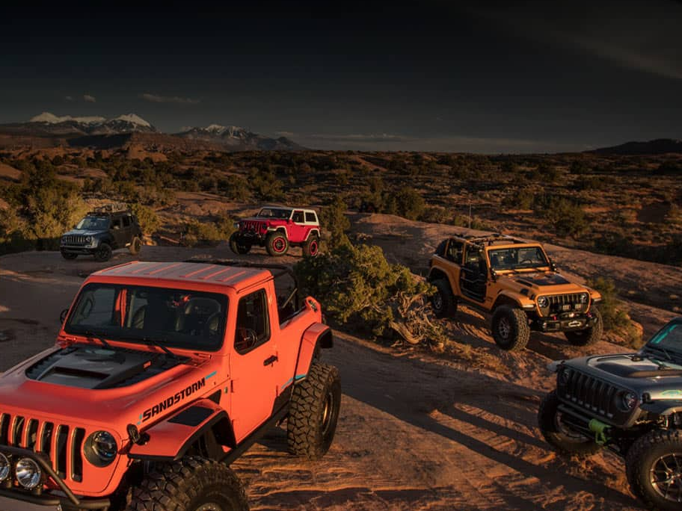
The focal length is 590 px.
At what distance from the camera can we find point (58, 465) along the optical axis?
350 cm

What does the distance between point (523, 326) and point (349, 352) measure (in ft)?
11.0

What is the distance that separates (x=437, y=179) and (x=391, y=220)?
84.9 ft

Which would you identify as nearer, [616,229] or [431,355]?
[431,355]

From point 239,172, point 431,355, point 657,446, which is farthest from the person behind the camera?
point 239,172

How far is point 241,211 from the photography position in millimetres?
33236

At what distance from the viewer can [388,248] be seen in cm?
2530

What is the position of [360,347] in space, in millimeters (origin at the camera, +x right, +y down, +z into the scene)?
(286, 1793, 11877)

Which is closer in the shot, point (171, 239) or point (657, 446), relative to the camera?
point (657, 446)

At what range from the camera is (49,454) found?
11.6 ft

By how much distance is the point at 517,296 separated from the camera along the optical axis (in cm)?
1219

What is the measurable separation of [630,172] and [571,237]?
36.4 m

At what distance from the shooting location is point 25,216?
100ft

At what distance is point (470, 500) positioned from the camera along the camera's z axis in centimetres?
609

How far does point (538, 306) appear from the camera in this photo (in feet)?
39.7

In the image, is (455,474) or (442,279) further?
(442,279)

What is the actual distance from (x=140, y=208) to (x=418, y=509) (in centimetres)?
2379

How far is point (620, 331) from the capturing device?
15176 millimetres

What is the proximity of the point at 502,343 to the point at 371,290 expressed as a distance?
2734 millimetres

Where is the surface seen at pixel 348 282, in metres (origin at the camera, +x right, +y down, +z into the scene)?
(0.06, 0.59, 13.06)

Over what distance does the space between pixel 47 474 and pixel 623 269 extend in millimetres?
22771

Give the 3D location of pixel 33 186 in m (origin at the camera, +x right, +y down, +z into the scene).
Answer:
(-20.15, -4.51, 35.35)

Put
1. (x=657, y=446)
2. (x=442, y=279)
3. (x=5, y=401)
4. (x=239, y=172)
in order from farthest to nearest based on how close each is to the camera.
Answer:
(x=239, y=172), (x=442, y=279), (x=657, y=446), (x=5, y=401)
